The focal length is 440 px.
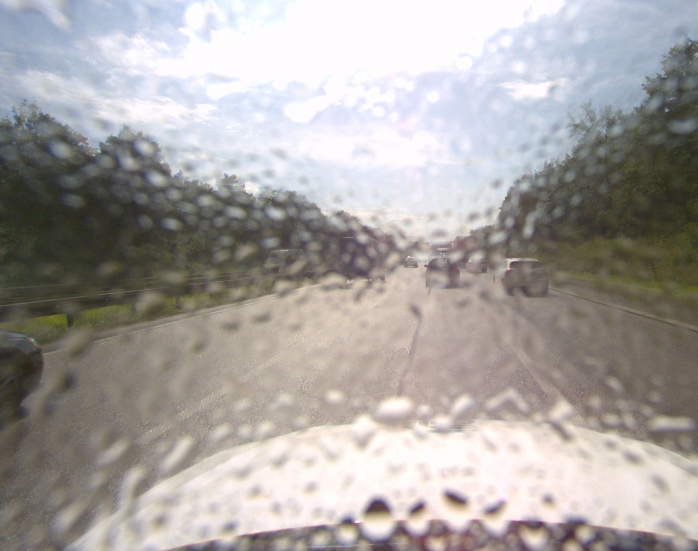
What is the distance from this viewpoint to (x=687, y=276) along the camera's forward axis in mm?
17759

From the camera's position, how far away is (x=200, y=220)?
82.4m

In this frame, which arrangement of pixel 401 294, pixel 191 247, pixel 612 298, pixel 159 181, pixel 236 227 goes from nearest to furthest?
1. pixel 612 298
2. pixel 401 294
3. pixel 159 181
4. pixel 191 247
5. pixel 236 227

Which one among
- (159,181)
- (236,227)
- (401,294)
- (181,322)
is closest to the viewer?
(181,322)

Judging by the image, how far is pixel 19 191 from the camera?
51699mm

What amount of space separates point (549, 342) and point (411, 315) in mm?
4730

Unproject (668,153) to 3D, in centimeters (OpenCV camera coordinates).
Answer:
(2212, -833, 2662)

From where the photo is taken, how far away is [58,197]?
52678 millimetres

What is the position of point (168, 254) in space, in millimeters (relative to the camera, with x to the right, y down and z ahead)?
(-22318, -2879, 62313)

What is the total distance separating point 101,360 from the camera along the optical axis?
7.64 m

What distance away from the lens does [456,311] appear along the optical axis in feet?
38.2

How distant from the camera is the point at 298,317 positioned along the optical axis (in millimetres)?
11754

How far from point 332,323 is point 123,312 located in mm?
6334

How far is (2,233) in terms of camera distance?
3996cm

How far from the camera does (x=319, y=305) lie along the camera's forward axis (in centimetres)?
1464

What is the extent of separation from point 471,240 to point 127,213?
39.0m

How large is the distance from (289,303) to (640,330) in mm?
10887

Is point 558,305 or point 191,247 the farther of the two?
point 191,247

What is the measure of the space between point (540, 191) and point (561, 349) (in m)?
69.8

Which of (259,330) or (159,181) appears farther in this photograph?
(159,181)

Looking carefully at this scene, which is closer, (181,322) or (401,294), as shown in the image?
(181,322)

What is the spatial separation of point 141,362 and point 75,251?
4637cm

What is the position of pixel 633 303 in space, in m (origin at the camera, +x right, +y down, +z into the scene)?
(8.69, 0.87, 12.18)
